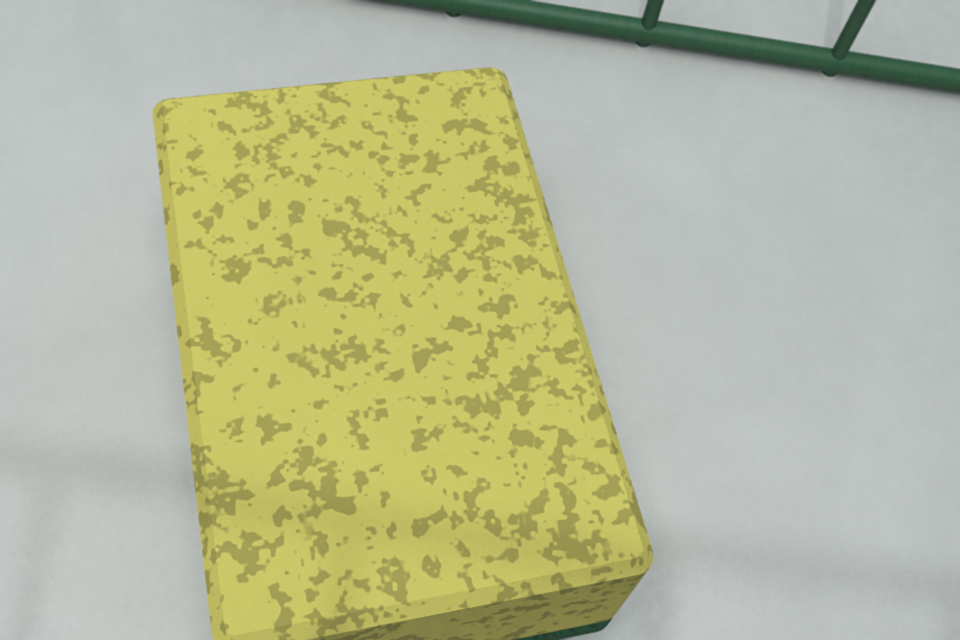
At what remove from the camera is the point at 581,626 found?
19.6 cm

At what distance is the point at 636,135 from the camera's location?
25.9 centimetres

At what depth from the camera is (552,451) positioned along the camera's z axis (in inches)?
7.05

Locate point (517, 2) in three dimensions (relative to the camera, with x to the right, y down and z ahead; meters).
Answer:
(0.009, -0.073, 0.267)

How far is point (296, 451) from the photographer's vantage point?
0.17 metres

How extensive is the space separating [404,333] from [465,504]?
1.20 inches

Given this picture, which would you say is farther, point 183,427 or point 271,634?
point 183,427

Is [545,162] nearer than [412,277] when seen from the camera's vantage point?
No

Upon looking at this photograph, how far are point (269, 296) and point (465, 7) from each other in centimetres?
10.9

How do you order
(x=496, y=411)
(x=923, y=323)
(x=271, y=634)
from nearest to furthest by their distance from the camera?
(x=271, y=634)
(x=496, y=411)
(x=923, y=323)

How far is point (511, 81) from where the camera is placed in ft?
0.86

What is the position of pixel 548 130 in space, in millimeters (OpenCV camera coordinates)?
(15, -42, 257)

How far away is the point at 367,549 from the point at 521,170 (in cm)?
7.5

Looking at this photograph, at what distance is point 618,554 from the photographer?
172 mm

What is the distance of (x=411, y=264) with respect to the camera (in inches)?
7.62

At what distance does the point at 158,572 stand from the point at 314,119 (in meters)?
0.08

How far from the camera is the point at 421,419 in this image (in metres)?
0.18
